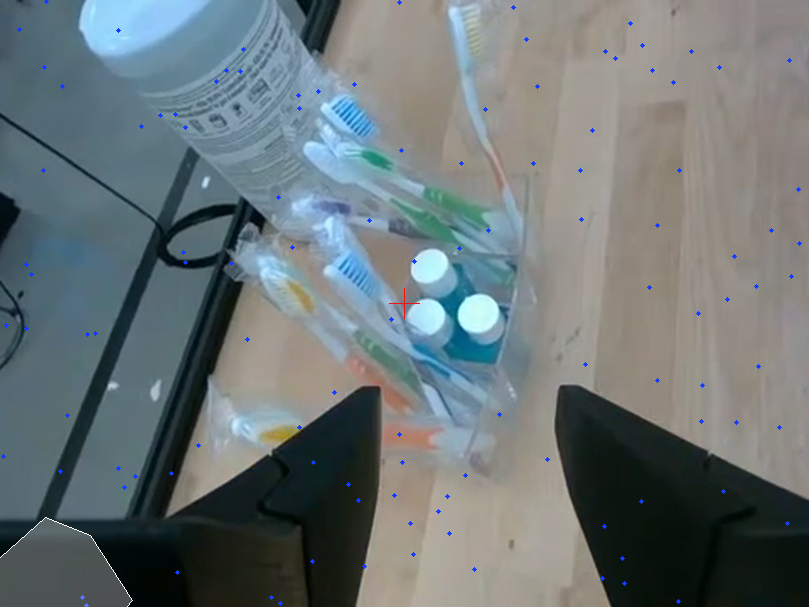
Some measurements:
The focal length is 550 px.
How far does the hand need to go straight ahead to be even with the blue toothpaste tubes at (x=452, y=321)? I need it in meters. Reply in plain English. Around 0.189 meters forward.
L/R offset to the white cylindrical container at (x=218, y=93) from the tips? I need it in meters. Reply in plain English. 0.126 meters left.
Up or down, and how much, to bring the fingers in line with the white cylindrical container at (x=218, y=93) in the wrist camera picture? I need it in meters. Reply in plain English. Shift 0.065 meters up to line up.
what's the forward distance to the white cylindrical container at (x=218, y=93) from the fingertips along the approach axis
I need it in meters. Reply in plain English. Still 0.245 meters.
